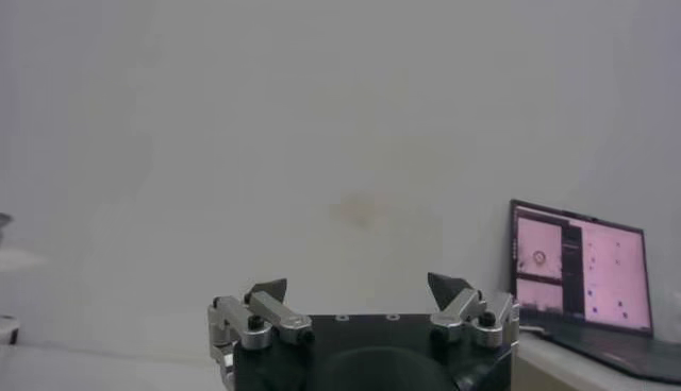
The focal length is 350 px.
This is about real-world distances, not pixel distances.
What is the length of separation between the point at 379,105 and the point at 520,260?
0.435m

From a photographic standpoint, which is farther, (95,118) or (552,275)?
(552,275)

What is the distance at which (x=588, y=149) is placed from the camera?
828 mm

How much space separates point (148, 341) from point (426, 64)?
75.7 cm

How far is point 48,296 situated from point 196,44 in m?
0.511

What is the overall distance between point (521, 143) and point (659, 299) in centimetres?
50.2

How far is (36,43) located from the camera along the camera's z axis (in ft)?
2.020

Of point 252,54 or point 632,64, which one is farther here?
point 632,64

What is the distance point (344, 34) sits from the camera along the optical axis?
719 mm

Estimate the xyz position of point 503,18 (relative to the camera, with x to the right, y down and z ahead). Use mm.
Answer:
(372, -425, 804)

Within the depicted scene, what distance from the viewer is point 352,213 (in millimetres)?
692

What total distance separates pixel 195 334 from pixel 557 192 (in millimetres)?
814

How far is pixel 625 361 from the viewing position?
48.4 centimetres

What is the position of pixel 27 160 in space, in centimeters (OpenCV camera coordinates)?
(-53.9, -7.0, 59.2)

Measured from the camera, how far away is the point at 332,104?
0.701 m

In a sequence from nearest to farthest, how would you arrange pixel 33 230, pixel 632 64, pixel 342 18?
pixel 33 230, pixel 342 18, pixel 632 64

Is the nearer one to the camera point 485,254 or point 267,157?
point 267,157

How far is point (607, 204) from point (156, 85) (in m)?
1.014

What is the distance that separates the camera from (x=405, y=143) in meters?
0.727

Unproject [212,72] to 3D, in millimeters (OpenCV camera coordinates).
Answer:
(-249, -246, 663)

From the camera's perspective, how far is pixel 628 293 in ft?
2.507

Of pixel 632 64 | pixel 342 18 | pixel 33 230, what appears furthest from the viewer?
pixel 632 64

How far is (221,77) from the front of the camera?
2.183 ft
